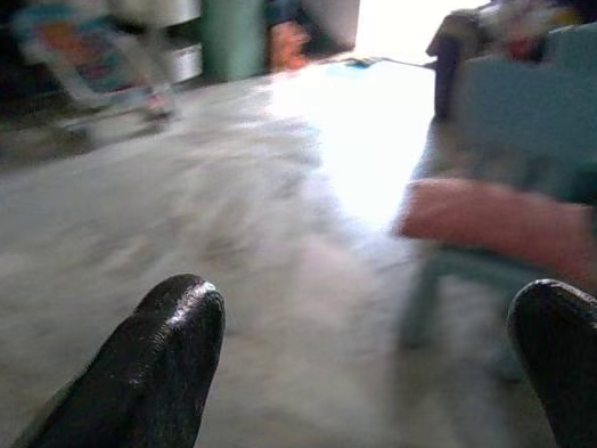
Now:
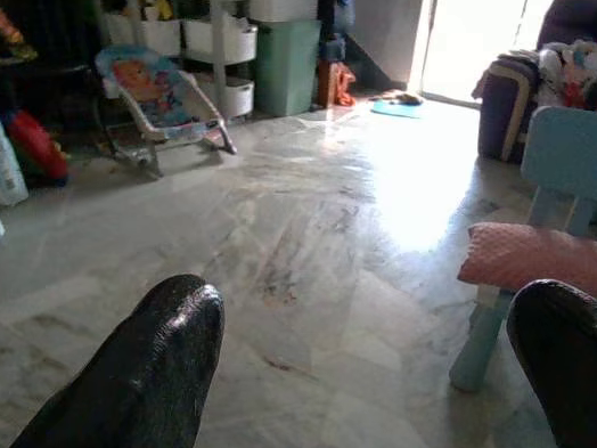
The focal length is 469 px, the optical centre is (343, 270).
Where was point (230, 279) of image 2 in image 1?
[173, 250]
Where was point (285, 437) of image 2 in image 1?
[229, 400]
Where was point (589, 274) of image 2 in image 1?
[519, 224]
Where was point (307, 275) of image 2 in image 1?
[251, 242]
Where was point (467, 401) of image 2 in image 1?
[410, 355]
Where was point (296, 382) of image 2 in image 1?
[241, 347]
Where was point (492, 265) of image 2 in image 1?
[427, 220]
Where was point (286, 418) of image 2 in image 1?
[230, 383]
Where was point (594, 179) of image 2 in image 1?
[524, 131]
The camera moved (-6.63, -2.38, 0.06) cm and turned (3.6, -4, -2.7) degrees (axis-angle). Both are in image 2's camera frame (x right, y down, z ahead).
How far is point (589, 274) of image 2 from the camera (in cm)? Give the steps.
Same point in image 1: (519, 224)
Lens distortion: small
With the camera's turn undone = (519, 224) rotated by (-3.6, 4, 2.7) degrees = (558, 262)
Parallax in x = 558 - 589 = -31 px
Pixels from centre = 558 - 343 = 215 px
Depth = (focal length * move right - pixels from centre * move ahead) / parallax = (469 * (-6.63) - 215 * 0.06) / (-31) = (-3109.47 - 12.9) / (-31) = -3122.37 / (-31) = 100.7 cm
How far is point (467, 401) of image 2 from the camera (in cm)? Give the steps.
Same point in image 1: (410, 355)
Lens distortion: small
With the camera's turn undone = (410, 355) rotated by (-3.6, 4, 2.7) degrees = (440, 391)
Parallax in x = 440 - 467 = -27 px
Pixels from centre = 440 - 343 = 97 px
Depth = (focal length * move right - pixels from centre * move ahead) / parallax = (469 * (-6.63) - 97 * 0.06) / (-27) = (-3109.47 - 5.82) / (-27) = -3115.29 / (-27) = 115.4 cm
